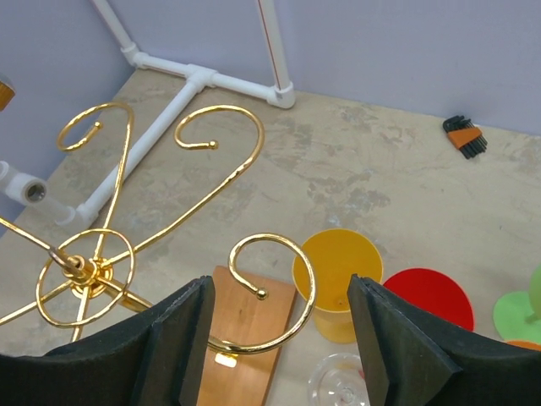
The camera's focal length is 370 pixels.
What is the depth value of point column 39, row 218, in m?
0.651m
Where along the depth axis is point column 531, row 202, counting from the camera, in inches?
19.6in
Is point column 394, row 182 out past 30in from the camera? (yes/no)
No
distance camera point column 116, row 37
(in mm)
762mm
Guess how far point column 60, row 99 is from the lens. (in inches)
27.8in
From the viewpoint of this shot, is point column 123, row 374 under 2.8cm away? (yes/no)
No
